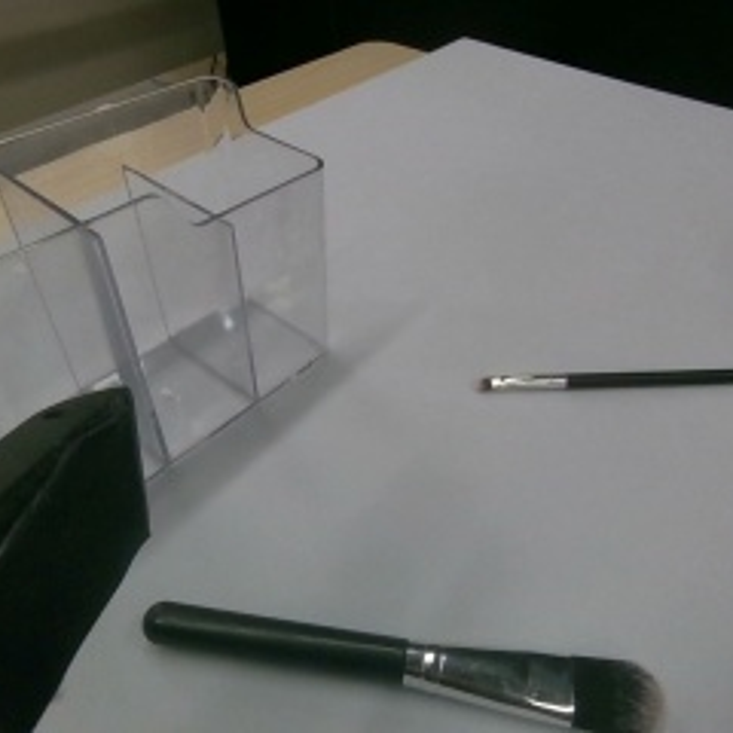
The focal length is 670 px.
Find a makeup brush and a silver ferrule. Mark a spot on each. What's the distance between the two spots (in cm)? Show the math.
Makeup brush: pixel (587, 694), depth ≈ 17.4 cm
Silver ferrule: pixel (514, 682), depth ≈ 17.6 cm
Difference across the image ≈ 1.9 cm
Depth difference = 17.6 - 17.4 = 0.2 cm
Total distance = √(difference across the image² + depth difference²) = √(1.9² + 0.2²) = 1.9 cm
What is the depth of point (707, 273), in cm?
33.3
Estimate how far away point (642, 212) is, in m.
0.374
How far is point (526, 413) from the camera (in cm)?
25.9
